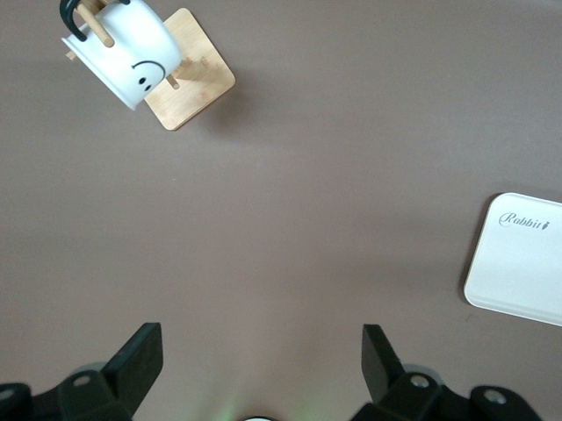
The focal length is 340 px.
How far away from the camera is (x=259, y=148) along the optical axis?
63.4cm

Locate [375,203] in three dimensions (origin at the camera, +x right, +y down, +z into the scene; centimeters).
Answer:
(17.0, -2.1, 63.2)

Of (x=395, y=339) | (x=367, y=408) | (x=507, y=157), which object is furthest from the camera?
(x=395, y=339)

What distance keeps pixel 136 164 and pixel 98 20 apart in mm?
347

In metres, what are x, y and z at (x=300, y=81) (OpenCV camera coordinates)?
(0.031, -0.241, 0.613)

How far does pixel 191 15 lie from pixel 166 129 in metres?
0.207

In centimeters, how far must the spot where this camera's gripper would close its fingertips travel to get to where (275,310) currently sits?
52.5

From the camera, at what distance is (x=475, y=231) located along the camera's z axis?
62.6 cm

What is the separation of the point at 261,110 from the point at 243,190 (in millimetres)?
153

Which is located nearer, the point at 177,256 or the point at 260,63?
the point at 260,63

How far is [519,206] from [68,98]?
2.843ft

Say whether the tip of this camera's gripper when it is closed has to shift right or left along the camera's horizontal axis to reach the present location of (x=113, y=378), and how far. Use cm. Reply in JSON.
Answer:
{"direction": "left", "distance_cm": 4.7}

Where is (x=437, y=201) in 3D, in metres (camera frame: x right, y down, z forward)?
(0.283, -0.024, 0.624)

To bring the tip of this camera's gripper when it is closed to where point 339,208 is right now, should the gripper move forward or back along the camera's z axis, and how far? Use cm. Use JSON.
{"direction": "forward", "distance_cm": 47.4}

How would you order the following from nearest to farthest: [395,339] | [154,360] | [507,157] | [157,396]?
[154,360] < [507,157] < [395,339] < [157,396]

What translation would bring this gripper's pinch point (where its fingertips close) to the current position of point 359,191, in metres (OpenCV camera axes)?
(0.151, -0.104, 0.467)

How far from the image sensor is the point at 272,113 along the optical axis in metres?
0.624

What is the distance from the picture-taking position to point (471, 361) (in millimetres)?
659

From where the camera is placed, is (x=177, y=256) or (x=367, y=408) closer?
(x=367, y=408)

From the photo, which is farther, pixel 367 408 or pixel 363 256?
pixel 363 256

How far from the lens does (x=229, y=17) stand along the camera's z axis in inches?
23.91

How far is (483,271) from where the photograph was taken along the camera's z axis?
2.059 ft

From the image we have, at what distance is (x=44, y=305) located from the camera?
0.707m

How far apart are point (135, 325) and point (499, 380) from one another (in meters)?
0.735

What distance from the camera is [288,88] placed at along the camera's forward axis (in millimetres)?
616

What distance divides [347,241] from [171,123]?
15.62 inches

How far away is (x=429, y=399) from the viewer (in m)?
0.096
